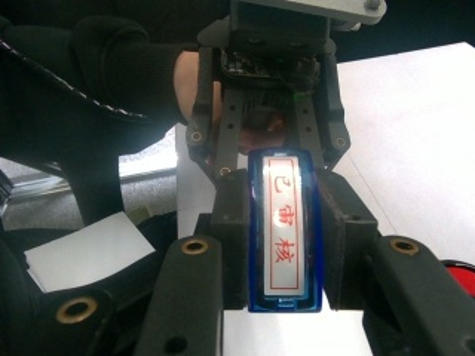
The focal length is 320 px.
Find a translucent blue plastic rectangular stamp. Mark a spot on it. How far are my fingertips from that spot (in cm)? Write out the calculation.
Where the fingertips would meet: pixel (275, 196), depth ~ 11.2 cm
Translucent blue plastic rectangular stamp: pixel (284, 251), depth ~ 8.6 cm
Ahead = object depth - fingertip depth = 8.6 - 11.2 = -2.6 cm
Right of the fingertips ~ 0.0 cm
Down from the fingertips ~ 1.3 cm
Total distance = sqrt(ahead**2 + right**2 + down**2) = sqrt((-2.6)**2 + 0.0**2 + 1.3**2) = 2.9 cm
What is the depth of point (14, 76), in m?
0.283
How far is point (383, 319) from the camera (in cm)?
6.9
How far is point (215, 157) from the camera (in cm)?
16.1
